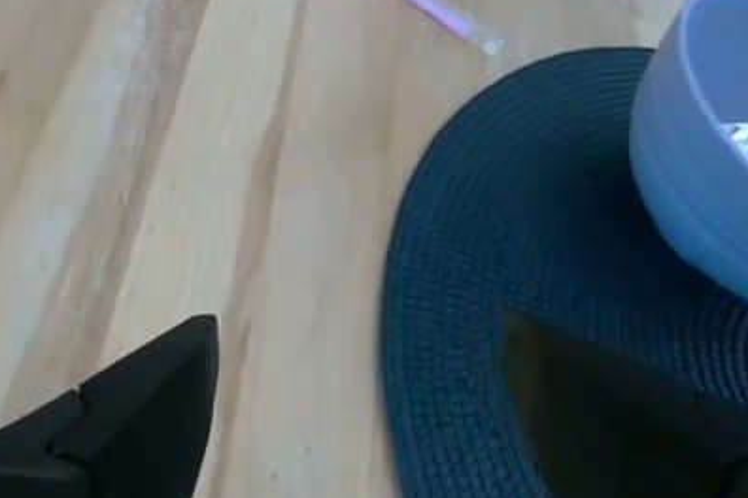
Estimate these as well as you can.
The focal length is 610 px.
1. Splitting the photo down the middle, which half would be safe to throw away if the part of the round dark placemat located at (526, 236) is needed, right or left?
left
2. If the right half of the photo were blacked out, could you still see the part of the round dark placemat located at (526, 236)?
no
